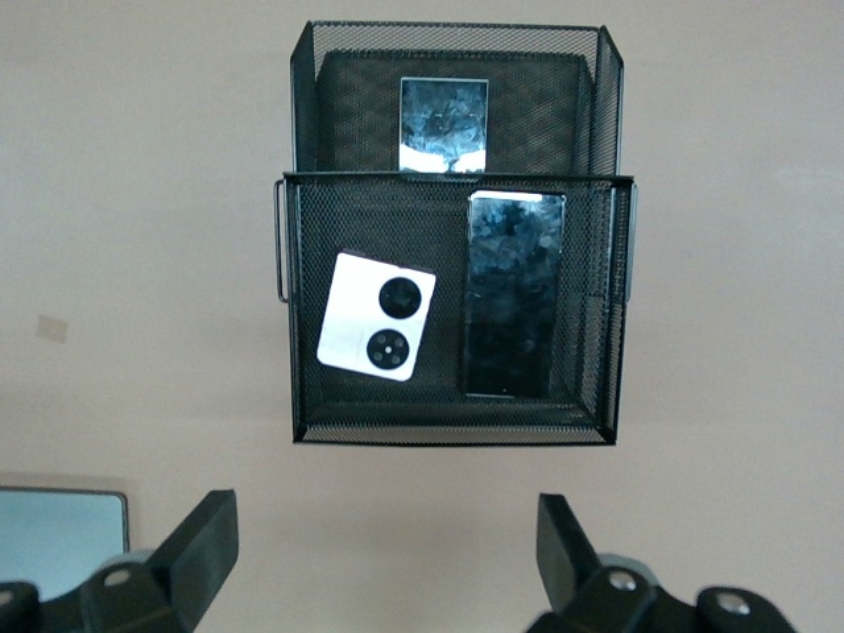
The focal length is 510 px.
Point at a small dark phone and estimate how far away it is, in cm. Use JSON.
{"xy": [443, 125], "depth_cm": 43.0}
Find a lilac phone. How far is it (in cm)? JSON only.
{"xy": [377, 317], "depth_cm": 38.2}
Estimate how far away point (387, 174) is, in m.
0.366
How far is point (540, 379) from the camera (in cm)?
39.6
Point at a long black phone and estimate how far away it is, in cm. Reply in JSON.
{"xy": [512, 294], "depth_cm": 38.4}
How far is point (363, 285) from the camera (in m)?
0.378
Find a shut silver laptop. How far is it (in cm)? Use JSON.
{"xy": [60, 536], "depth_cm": 55.5}
